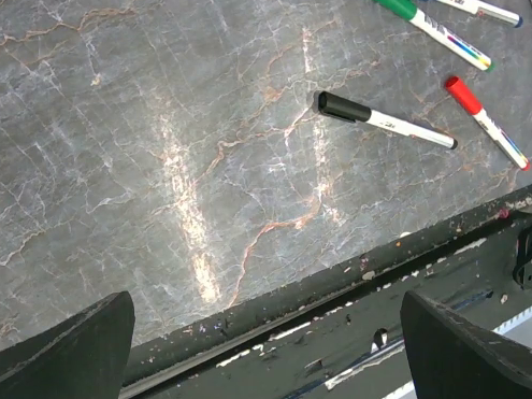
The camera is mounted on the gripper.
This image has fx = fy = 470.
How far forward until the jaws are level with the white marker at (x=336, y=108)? Looks like 18.9cm.
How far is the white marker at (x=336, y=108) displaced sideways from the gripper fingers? Should be 4.6cm right.
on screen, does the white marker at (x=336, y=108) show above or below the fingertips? In the image, the white marker at (x=336, y=108) is above the fingertips.
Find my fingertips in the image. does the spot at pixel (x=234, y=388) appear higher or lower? The spot at pixel (x=234, y=388) is lower in the image.
